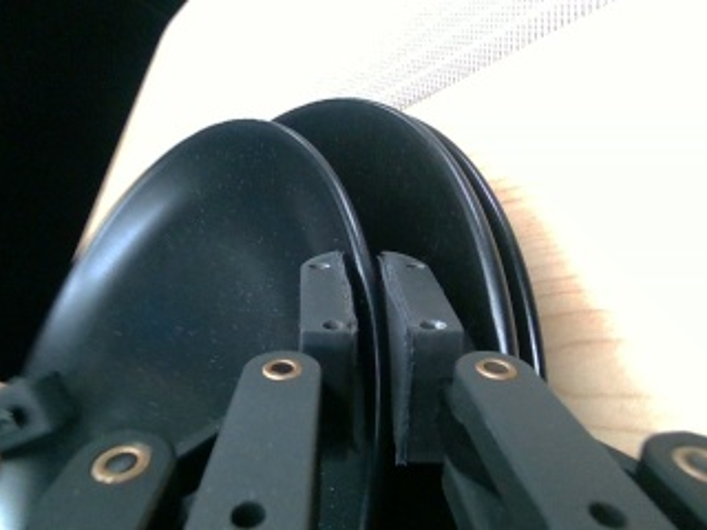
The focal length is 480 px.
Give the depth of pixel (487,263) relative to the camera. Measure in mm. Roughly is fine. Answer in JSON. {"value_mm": 91}
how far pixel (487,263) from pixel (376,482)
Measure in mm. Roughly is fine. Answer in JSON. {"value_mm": 43}
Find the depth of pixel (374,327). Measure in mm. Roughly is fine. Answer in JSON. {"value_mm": 90}
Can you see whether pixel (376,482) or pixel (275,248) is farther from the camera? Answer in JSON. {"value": "pixel (275,248)"}
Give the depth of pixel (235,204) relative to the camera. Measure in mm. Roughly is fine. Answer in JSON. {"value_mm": 175}
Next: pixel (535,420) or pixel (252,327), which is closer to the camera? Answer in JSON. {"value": "pixel (535,420)"}
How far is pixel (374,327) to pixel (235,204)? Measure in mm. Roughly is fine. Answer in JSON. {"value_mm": 103}
